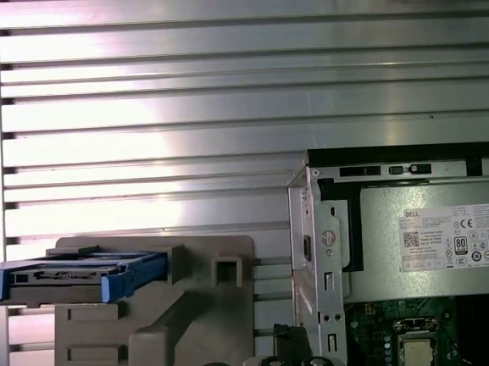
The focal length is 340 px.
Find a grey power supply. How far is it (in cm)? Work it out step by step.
Pixel: (448, 246)
Edges: (432, 179), (440, 295)
Apparent size = sqrt((440 - 432)^2 + (295 - 179)^2) = 116 px
True size: about 7.8 cm
Depth = focal length * true size / apparent size = 340 * 7.8 / 116 = 22.9 cm
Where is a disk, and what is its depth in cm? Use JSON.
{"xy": [75, 275], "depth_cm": 22.3}
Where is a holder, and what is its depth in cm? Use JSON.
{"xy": [169, 321], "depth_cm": 26.4}
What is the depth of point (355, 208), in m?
0.213
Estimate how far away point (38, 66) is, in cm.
38.2
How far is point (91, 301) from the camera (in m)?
0.220
